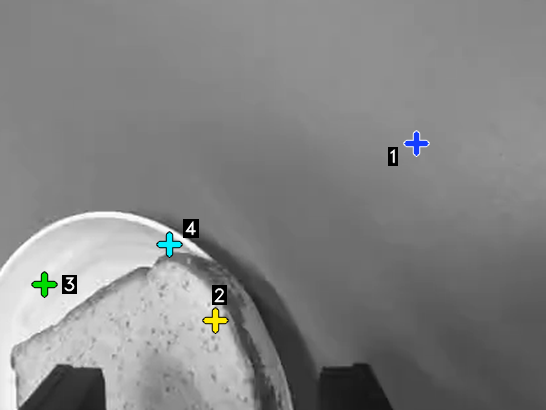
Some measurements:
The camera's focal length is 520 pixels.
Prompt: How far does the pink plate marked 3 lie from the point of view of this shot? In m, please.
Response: The pink plate marked 3 sits about 0.266 meters away.

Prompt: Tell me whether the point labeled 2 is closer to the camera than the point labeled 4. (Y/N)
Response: Y.

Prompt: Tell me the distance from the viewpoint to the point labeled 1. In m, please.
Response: It's 0.208 meters away.

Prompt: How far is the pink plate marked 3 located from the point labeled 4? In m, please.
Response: About 0.087 meters apart.

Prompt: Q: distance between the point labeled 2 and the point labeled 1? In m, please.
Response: I get 0.105 meters.

